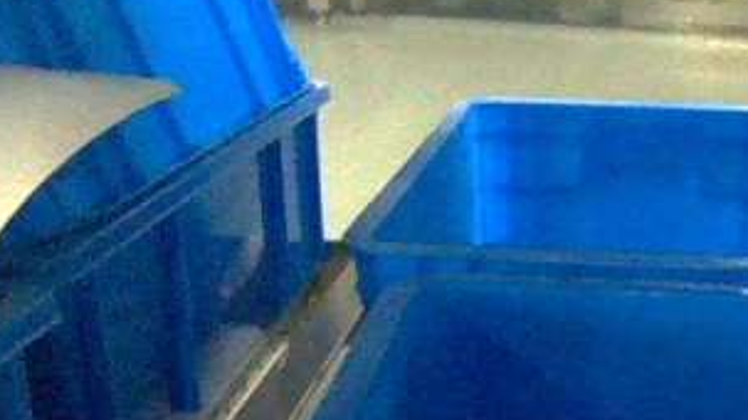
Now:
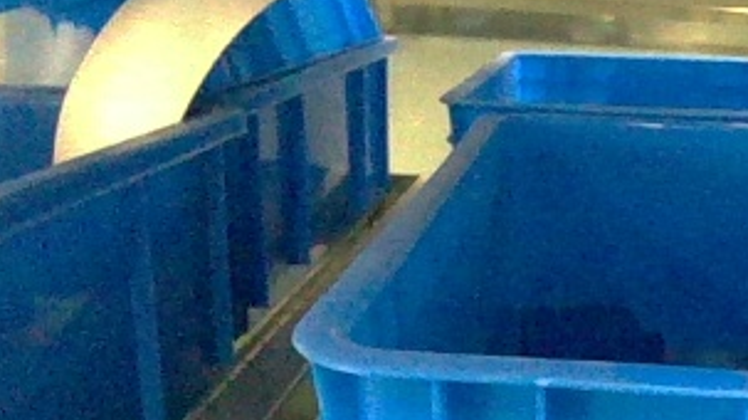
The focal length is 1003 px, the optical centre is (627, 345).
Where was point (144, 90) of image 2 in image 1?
out of view
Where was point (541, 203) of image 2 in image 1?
[473, 389]
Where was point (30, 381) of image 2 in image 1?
out of view
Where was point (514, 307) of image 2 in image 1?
out of view
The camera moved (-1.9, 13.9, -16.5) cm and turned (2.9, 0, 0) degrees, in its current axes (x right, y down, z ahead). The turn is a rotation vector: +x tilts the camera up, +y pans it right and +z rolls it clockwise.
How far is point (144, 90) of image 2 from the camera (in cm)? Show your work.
Match in image 1: out of view, so can't triangulate
Depth ~ 55.4 cm
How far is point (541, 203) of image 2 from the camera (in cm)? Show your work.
Match in image 1: (473, 389)
Lens distortion: small
Without the rotation = (473, 389) rotated by (-2.9, 0, 0) degrees = (472, 440)
Shift in y = 440 - 203 = 237 px
Pixels from centre = 440 - 345 = 95 px
Depth = (focal length * move down - pixels from centre * move ahead) / shift = (1003 * 13.9 - 95 * (-16.5)) / 237 = (13941.7 - (-1567.5)) / 237 = 15509.2 / 237 = 65.4 cm
